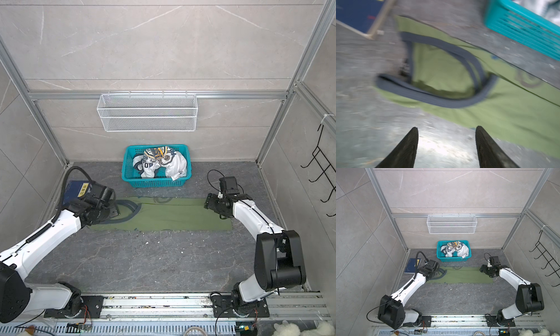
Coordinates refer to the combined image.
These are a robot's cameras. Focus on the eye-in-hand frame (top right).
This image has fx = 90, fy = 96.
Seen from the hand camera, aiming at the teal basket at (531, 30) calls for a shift up.
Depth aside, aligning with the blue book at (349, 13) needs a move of 208 mm to the left and 119 mm up.
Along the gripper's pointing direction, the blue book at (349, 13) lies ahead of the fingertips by 178 mm.
